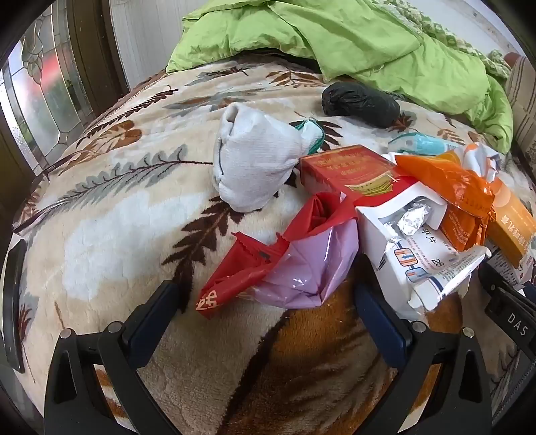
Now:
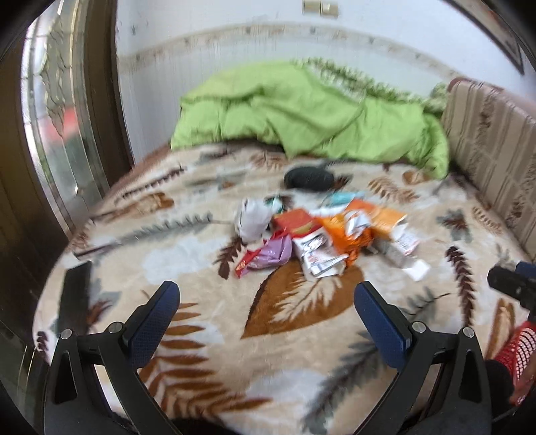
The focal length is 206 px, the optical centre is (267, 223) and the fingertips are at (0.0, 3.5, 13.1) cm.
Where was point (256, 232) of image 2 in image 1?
[260, 190]
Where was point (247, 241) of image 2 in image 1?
[241, 209]
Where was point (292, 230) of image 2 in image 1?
[350, 187]
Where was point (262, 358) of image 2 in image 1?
out of view
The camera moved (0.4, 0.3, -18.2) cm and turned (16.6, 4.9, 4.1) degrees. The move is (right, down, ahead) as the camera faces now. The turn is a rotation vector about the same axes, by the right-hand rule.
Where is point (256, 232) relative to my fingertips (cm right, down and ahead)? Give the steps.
Match in image 1: (260, 190)
Lens distortion: small
Corrected for the turn = (260, 190) rotated by (-16.6, -4.9, -4.1) degrees = (242, 251)
Parallax in y = 251 − 232 = 19 px
Pixels from centre = 251 − 223 = 28 px
Depth = (focal length × move down − pixels from centre × move ahead) ÷ parallax = (206 × 0.3 − 28 × (-18.2)) ÷ 19 = (61.8 − (-509.6)) ÷ 19 = 571.4 ÷ 19 = 30.1 cm
Right of the camera = (x − centre x) × depth ÷ focal length = (256 − 267) × 30.1 ÷ 206 = -1.6 cm
Down from the camera = (y − centre y) × depth ÷ focal length = (232 − 223) × 30.1 ÷ 206 = 1.3 cm
From the fingertips = (right, down, depth) − fingertips = (-1.6, 1.3, 30.1) − (0.0, 3.5, 13.1) = (-1.6, -2.2, 17.0) cm
Would closing now pinch that exact spot? no
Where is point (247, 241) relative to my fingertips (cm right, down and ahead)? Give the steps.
Match in image 1: (241, 209)
Lens distortion: small
Corrected for the turn = (241, 209) rotated by (-16.6, -4.9, -4.1) degrees = (223, 272)
Parallax in y = 272 − 241 = 31 px
Pixels from centre = 272 − 223 = 49 px
Depth = (focal length × move down − pixels from centre × move ahead) ÷ parallax = (206 × 0.3 − 49 × (-18.2)) ÷ 31 = (61.8 − (-891.8)) ÷ 31 = 953.6 ÷ 31 = 30.8 cm
Right of the camera = (x − centre x) × depth ÷ focal length = (247 − 267) × 30.8 ÷ 206 = -3.0 cm
Down from the camera = (y − centre y) × depth ÷ focal length = (241 − 223) × 30.8 ÷ 206 = 2.7 cm
From the fingertips = (right, down, depth) − fingertips = (-3.0, 2.7, 30.8) − (0.0, 3.5, 13.1) = (-3.0, -0.8, 17.7) cm
Would closing now pinch that exact spot? no
